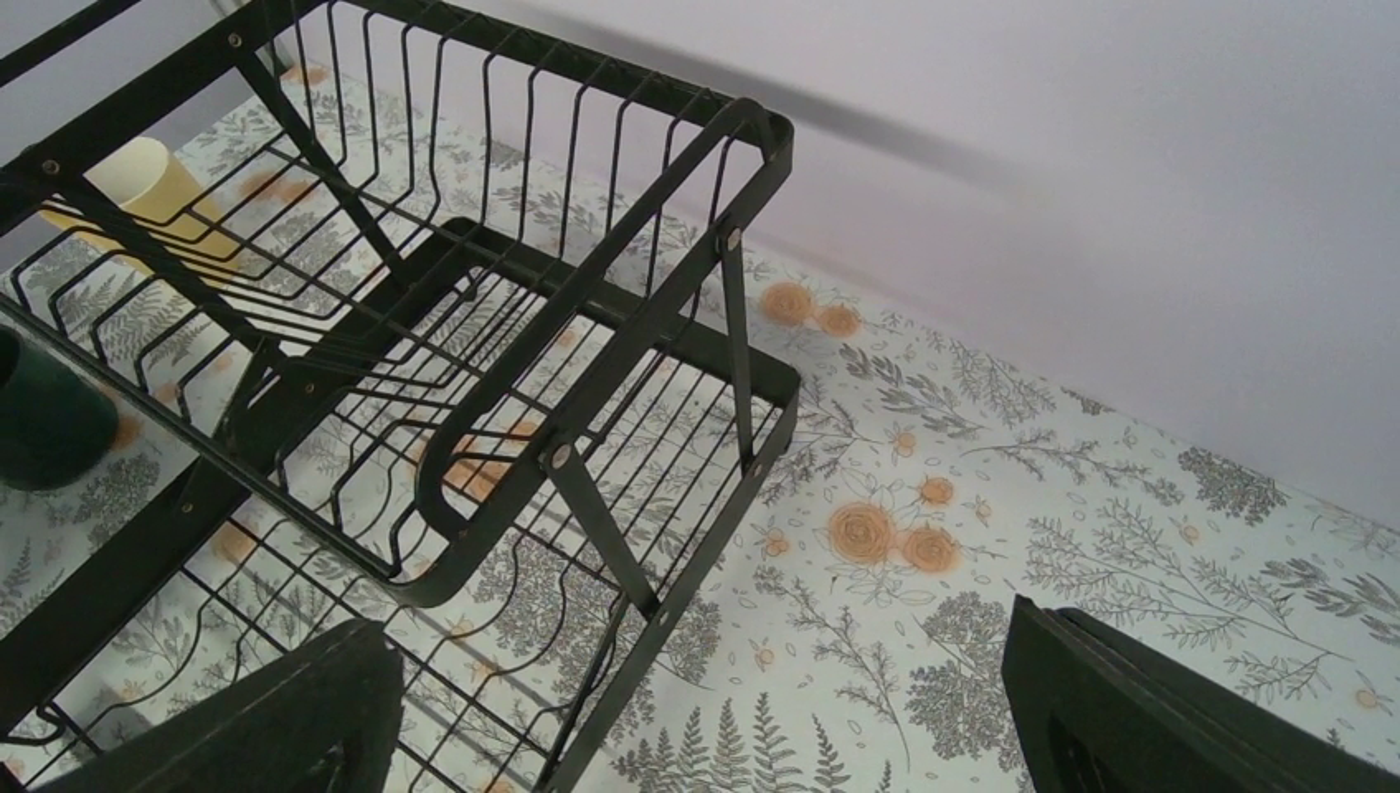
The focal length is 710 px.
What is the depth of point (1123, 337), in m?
0.41
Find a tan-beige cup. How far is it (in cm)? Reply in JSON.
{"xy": [137, 177], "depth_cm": 52.3}
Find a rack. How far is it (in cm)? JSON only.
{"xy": [377, 389], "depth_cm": 51.1}
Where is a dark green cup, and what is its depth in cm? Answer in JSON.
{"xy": [55, 412], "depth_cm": 46.6}
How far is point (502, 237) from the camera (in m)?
0.48
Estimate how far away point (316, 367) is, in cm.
45.0
